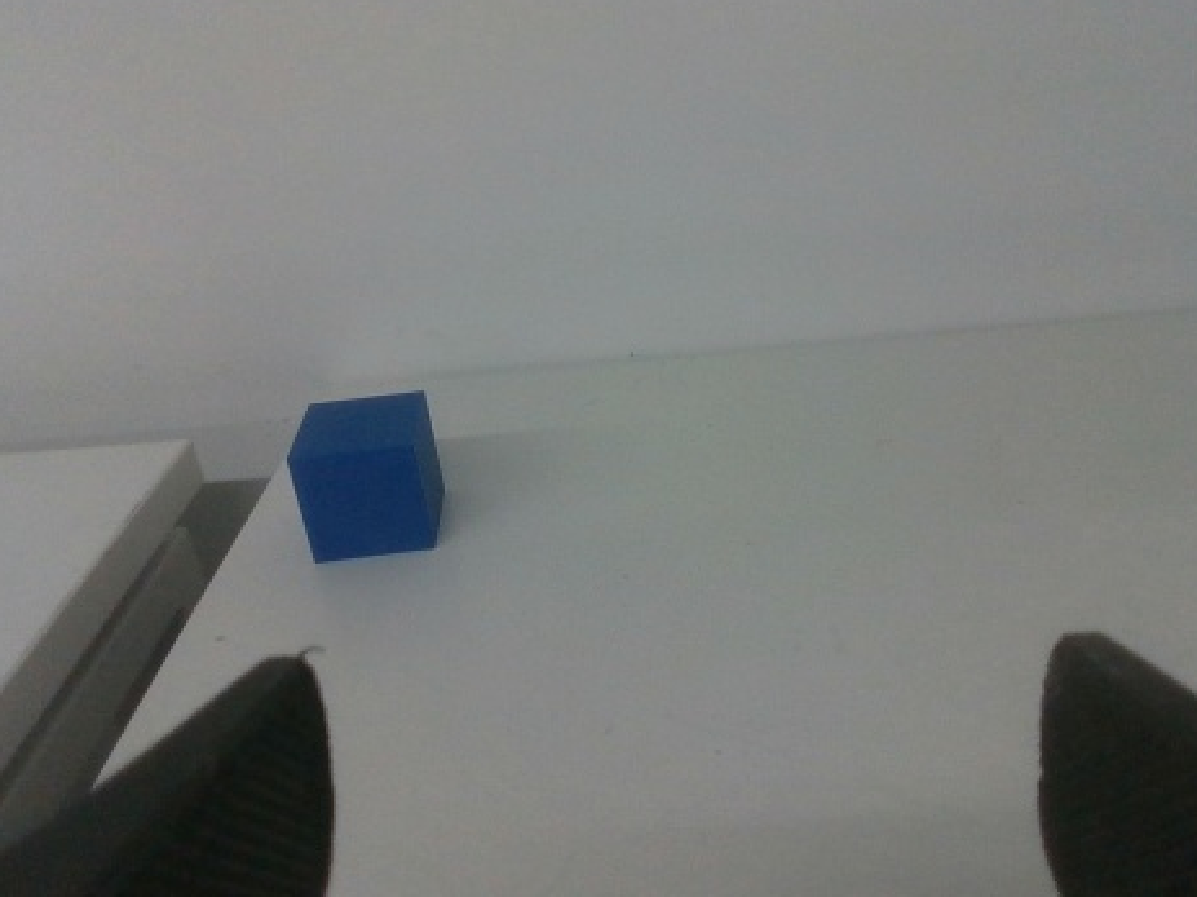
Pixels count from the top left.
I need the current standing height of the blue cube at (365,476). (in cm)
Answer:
I'd say 5.1 cm.
